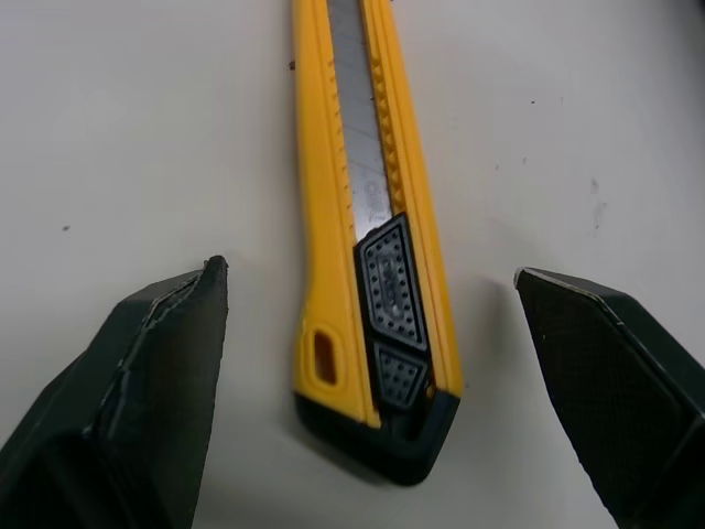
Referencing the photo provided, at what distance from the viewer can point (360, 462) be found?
9.0 cm

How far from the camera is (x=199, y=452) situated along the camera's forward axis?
7.5 centimetres

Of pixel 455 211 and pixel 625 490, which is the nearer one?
pixel 625 490

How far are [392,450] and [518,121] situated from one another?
98mm

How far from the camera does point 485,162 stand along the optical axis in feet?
0.397

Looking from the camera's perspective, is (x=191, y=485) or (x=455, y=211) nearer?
(x=191, y=485)

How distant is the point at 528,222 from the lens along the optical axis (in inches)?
4.57

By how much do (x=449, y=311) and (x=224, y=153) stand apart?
0.229 ft

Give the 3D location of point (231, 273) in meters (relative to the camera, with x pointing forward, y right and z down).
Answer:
(0.102, -0.028, 0.003)

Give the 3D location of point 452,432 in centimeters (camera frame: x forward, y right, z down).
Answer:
(9.0, 2.1, 3.6)

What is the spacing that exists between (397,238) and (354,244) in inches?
0.40

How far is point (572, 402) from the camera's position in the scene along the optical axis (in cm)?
7.7

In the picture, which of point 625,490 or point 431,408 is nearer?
point 625,490

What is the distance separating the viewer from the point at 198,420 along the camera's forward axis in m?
0.075

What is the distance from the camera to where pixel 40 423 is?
5.4cm

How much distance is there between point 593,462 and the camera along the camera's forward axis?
7.2 cm

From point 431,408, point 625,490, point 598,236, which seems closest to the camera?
point 625,490

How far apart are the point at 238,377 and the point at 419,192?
60 mm

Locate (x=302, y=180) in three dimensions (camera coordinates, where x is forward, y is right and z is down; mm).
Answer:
(108, -12, -20)

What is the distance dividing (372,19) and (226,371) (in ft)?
0.345

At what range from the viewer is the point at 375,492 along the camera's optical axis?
0.287 feet

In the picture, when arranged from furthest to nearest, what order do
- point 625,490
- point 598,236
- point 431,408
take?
point 598,236, point 431,408, point 625,490

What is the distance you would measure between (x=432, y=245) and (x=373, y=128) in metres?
0.036
